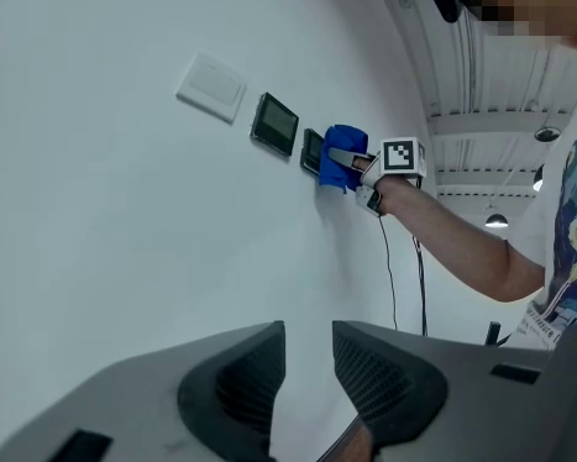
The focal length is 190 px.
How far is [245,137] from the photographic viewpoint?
273 mm

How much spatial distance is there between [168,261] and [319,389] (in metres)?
0.518

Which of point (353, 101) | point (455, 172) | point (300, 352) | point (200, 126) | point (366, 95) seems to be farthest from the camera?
point (455, 172)

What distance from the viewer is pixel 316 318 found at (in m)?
0.407

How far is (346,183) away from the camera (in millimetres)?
381

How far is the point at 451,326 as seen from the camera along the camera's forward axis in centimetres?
120.6

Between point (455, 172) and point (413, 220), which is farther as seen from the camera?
point (455, 172)

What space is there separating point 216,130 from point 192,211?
12.0 cm

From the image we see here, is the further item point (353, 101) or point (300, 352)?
point (353, 101)

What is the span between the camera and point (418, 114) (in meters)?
1.395

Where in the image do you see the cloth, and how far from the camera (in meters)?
(336, 174), 0.374 meters

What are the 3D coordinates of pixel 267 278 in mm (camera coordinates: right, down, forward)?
(-36, 81, 312)

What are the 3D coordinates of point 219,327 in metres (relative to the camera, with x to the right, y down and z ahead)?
(-0.104, 0.142, 0.252)

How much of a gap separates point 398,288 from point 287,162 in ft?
3.078

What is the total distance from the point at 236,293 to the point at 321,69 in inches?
21.85

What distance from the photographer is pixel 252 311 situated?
0.292 metres

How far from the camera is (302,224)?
0.365m

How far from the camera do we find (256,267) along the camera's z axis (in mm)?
297
